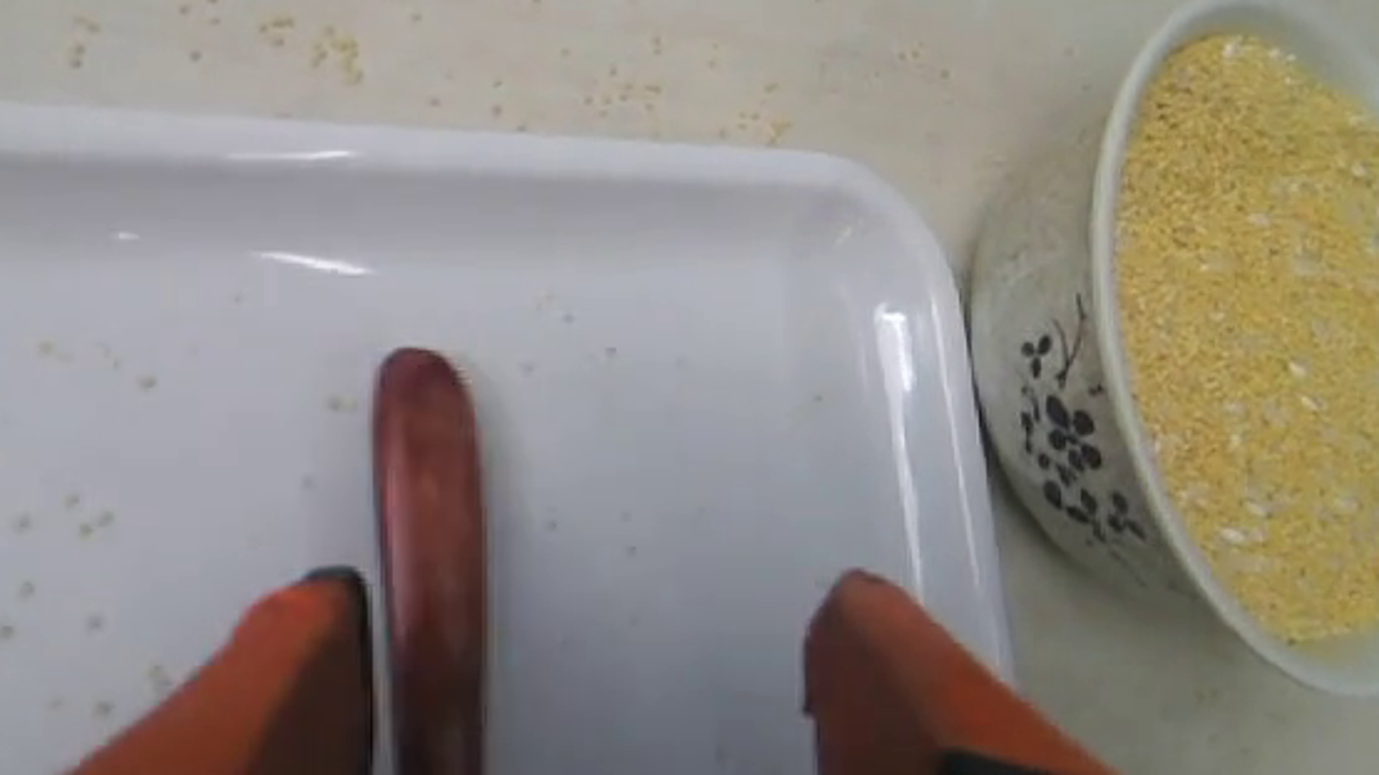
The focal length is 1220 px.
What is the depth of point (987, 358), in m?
0.224
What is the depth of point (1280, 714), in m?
0.278
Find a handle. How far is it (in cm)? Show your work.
Position in the image: (428, 614)
Edges: (388, 670), (485, 663)
Size in pixels = √((485 - 388)² + (670 - 663)²) = 97 px
True size ≈ 1.3 cm
Depth = focal length · true size / size in pixels = 1220 · 1.3 / 97 = 16.4 cm
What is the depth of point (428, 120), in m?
0.190
